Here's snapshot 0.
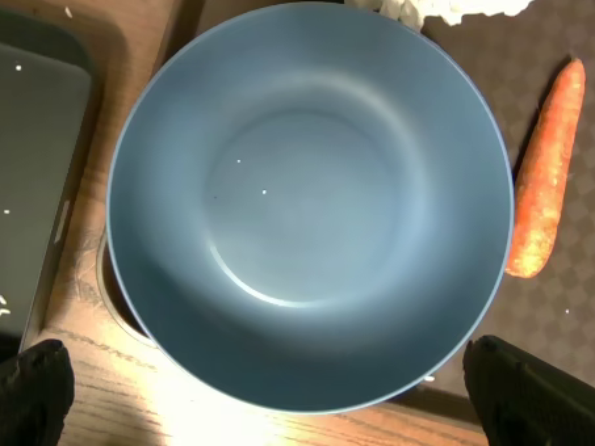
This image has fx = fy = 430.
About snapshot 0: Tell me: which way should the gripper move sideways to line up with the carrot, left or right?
right
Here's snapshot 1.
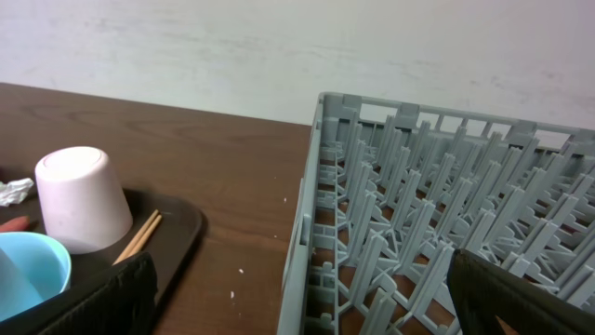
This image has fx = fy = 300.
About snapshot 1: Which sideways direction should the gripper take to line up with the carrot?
left
